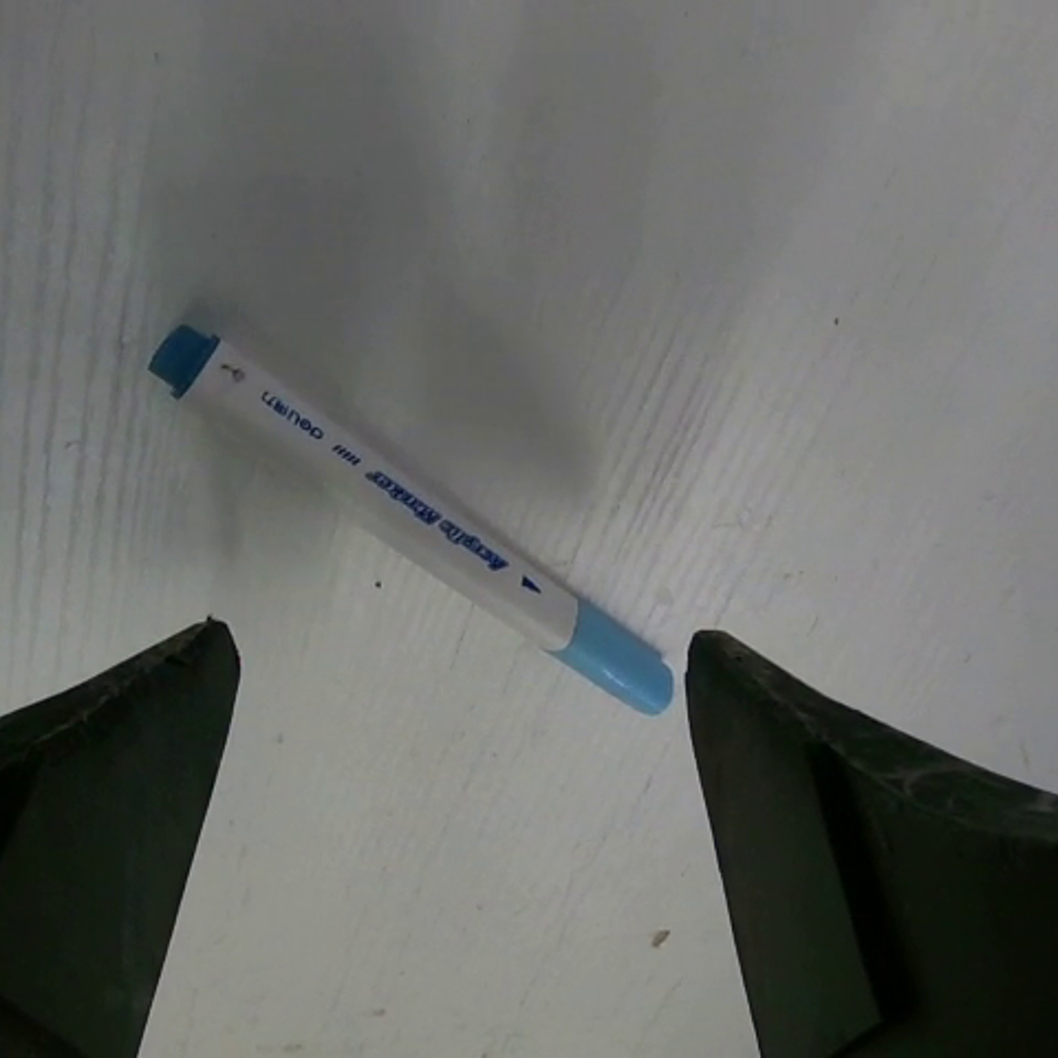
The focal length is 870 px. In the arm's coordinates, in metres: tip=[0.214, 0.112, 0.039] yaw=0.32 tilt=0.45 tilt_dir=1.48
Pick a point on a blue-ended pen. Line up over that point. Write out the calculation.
Blue-ended pen: pixel (426, 527)
Where the gripper would land: (440, 580)
Error right in the picture ≈ -0.003 m
Error up in the picture ≈ 0.011 m
Picture right, in the arm's axes = (cos(yaw), sin(yaw)) = (cos(0.32), sin(0.32)) = (0.949, 0.315)
Picture up, in the arm's axes = (-sin(yaw), cos(yaw)) = (-0.315, 0.949)
Move = error right × picture right + error up × picture up = -0.003 × (0.949, 0.315) + 0.011 × (-0.315, 0.949) = (-0.006, 0.009) m
New position = tip + move = (0.214, 0.112) + (-0.006, 0.009) = (0.208, 0.121) m
Distance to move = √((-0.006)² + 0.009²) = 0.011 m
Lined up before the move (within 0.02 m)? 0.011 < 0.02, so yes
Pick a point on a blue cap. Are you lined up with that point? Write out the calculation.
Blue cap: pixel (602, 651)
Where the gripper would land: (440, 580)
Error right in the picture ≈ 0.033 m
Error up in the picture ≈ -0.019 m
Picture right, in the arm's axes = (cos(yaw), sin(yaw)) = (cos(0.32), sin(0.32)) = (0.949, 0.315)
Picture up, in the arm's axes = (-sin(yaw), cos(yaw)) = (-0.315, 0.949)
Move = error right × picture right + error up × picture up = 0.033 × (0.949, 0.315) + (-0.019) × (-0.315, 0.949) = (0.037, -0.008) m
New position = tip + move = (0.214, 0.112) + (0.037, -0.008) = (0.251, 0.104) m
Distance to move = √(0.037² + (-0.008)²) = 0.038 m
Lined up (within 0.02 m)? 0.038 ≥ 0.02, so no
